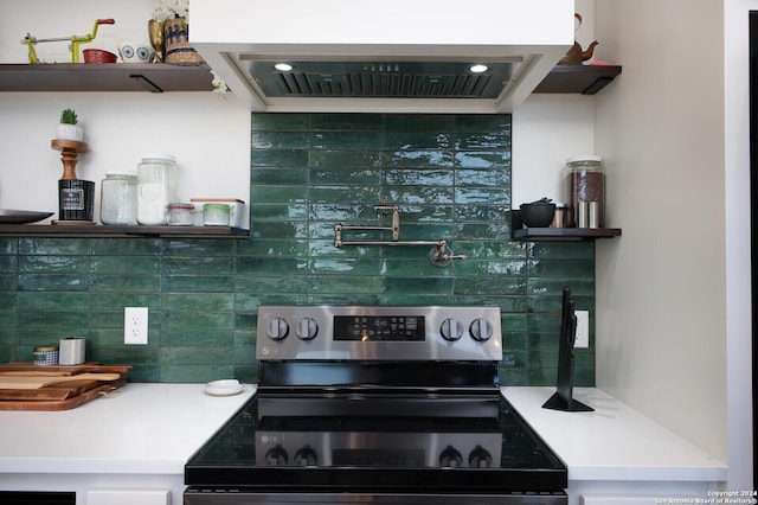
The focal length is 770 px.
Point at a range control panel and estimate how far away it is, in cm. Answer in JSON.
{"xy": [379, 333], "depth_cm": 218.8}
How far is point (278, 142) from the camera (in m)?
2.328
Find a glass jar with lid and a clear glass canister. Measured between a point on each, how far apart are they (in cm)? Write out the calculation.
Glass jar with lid: at (155, 187), depth ≈ 218.3 cm
Clear glass canister: at (585, 191), depth ≈ 219.0 cm
Difference across the image ≈ 122.6 cm
Depth difference = 219.0 - 218.3 = 0.7 cm
Distance = sqrt(difference across the image^2 + depth difference^2) = sqrt(122.6^2 + 0.7^2) = 122.6 cm
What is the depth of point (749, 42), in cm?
164.9
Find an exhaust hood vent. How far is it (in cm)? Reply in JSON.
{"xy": [381, 80], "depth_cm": 203.7}
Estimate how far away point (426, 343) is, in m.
2.180
